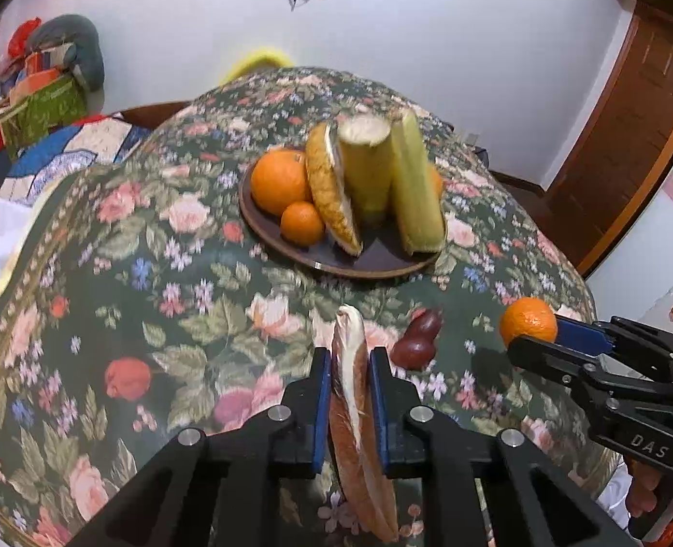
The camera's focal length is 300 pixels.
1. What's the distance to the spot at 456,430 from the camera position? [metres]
It's about 0.067 metres away.
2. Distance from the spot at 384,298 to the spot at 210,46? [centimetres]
Close to 147.4 centimetres.
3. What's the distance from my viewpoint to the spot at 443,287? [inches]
Around 9.0 inches.
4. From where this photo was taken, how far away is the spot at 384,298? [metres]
Approximately 0.213 metres.
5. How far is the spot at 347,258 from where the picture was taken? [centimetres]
22.7 centimetres from the camera.
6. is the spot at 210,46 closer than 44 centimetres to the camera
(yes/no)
no
